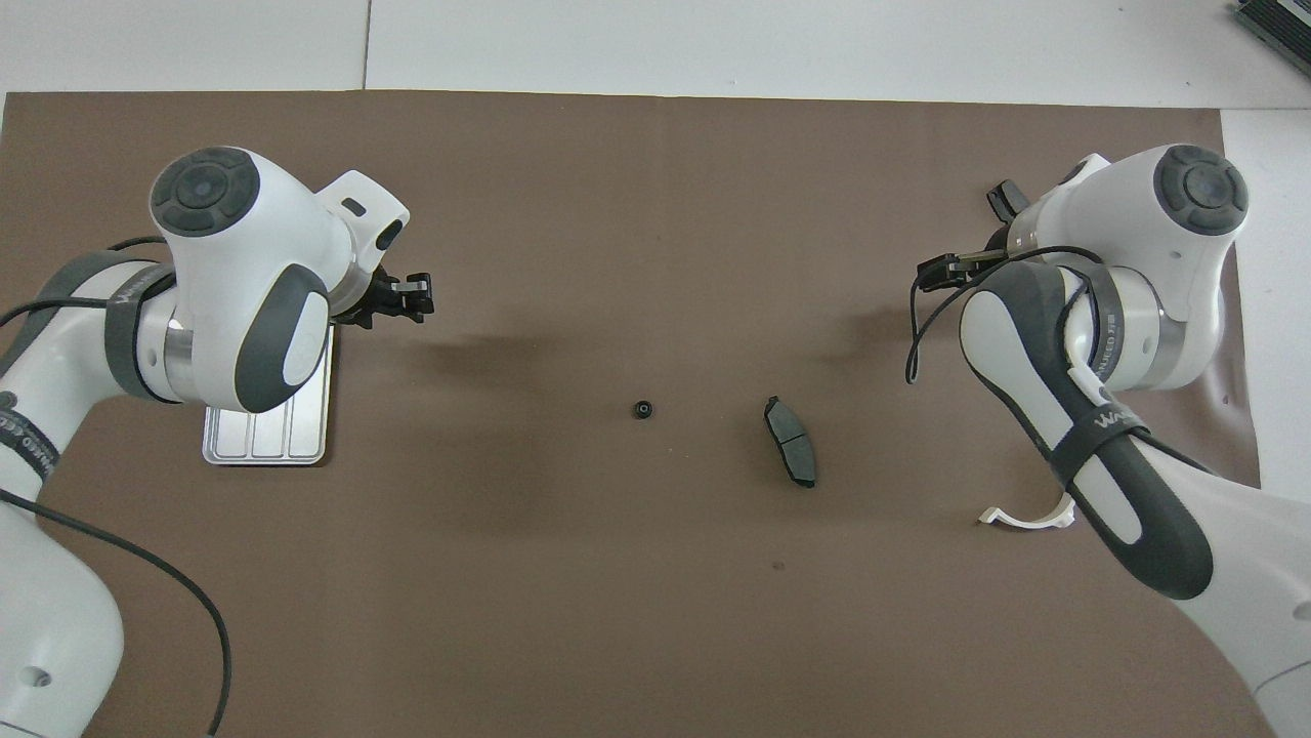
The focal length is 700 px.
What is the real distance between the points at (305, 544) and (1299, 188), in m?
1.344
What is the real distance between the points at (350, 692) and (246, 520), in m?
0.241
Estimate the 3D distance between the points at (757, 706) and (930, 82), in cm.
82.8
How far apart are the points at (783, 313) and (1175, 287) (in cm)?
43.2
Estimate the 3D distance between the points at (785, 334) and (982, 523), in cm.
33.2
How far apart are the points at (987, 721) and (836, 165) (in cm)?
70.6
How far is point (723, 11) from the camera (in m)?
0.959
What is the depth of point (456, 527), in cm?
85.1
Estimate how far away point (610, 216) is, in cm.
90.4
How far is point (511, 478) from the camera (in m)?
0.857
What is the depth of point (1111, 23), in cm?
96.1
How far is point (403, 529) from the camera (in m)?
0.851
